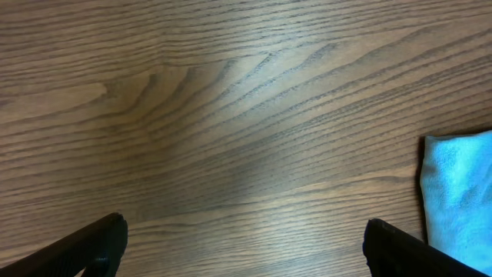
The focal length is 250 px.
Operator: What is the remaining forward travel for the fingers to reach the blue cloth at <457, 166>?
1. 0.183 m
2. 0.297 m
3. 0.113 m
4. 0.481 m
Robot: 3
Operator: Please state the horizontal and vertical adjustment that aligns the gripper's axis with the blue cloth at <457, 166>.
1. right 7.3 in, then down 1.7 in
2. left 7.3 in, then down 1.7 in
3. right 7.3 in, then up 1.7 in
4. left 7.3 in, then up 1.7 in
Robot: 1
